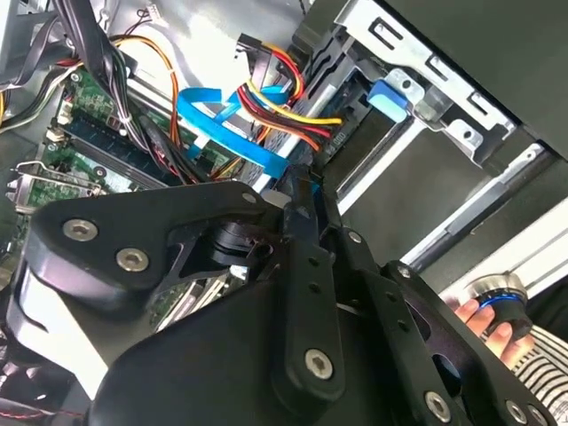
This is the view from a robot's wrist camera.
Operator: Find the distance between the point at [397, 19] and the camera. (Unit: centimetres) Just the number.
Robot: 12
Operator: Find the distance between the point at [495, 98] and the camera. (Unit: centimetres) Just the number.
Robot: 13
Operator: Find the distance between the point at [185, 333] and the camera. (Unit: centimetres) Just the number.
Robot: 6
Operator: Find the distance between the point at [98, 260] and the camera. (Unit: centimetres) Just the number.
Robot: 7
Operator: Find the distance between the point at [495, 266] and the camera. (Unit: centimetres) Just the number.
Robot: 40
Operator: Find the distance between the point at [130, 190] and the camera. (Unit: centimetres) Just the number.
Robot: 33
